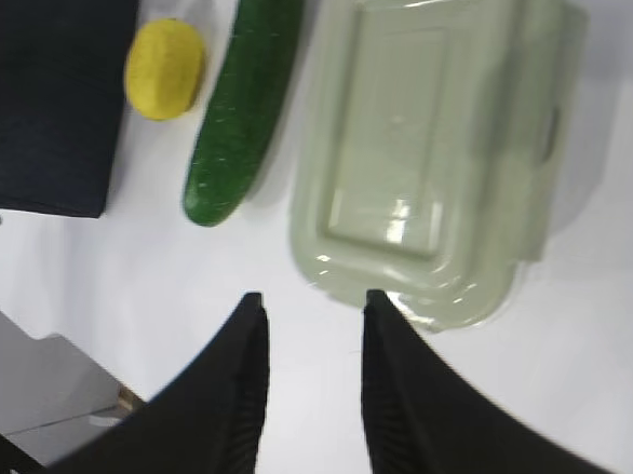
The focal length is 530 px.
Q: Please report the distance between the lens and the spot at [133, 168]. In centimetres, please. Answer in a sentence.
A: From the lens, the spot at [133, 168] is about 42.9 centimetres away.
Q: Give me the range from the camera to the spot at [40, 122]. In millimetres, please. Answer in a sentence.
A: In this image, the depth of the spot at [40, 122] is roughly 406 millimetres.
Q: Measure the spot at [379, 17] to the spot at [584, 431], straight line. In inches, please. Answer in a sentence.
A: The spot at [584, 431] lies at a distance from the spot at [379, 17] of about 7.2 inches.
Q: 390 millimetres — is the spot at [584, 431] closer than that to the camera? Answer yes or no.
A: Yes.
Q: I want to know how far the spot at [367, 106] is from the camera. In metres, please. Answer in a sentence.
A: In camera coordinates, the spot at [367, 106] has a depth of 0.216 metres.
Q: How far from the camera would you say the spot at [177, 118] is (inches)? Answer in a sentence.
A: The spot at [177, 118] has a depth from the camera of 15.3 inches.
